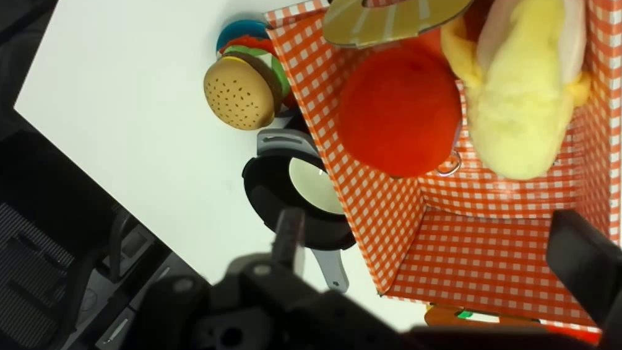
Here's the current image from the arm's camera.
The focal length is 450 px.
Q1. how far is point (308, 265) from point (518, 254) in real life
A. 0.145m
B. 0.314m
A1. B

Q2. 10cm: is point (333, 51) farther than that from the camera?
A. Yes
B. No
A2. A

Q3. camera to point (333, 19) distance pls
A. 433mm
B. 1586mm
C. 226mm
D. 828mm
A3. C

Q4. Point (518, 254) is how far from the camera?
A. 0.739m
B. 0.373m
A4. B

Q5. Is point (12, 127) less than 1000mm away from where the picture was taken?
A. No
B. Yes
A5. A

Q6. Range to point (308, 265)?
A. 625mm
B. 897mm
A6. A

